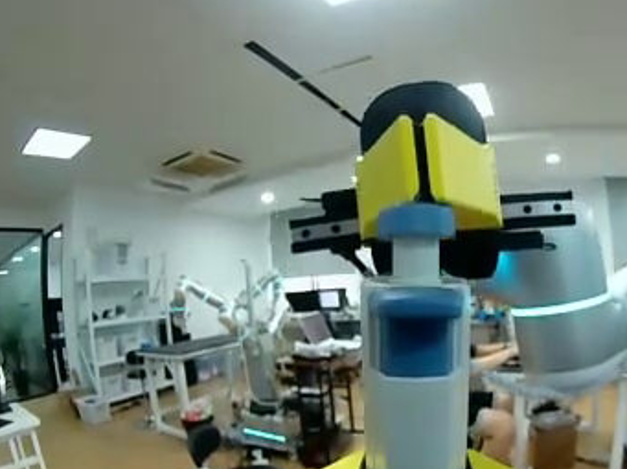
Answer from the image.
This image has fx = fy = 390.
Euclidean the spot at (x=219, y=87)–the spot at (x=254, y=116) (metres) = 0.6
the spot at (x=311, y=68) distance from lens (metres) = 2.5
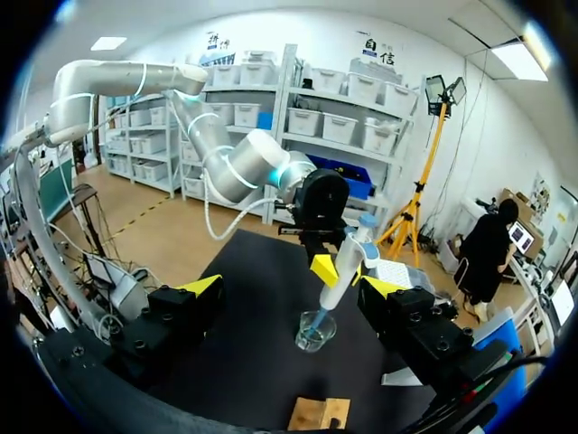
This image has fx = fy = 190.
Euclidean the spot at (x=208, y=247)–the spot at (x=160, y=170) (metres) = 1.7
the spot at (x=345, y=298) distance from lens (metres) = 0.4
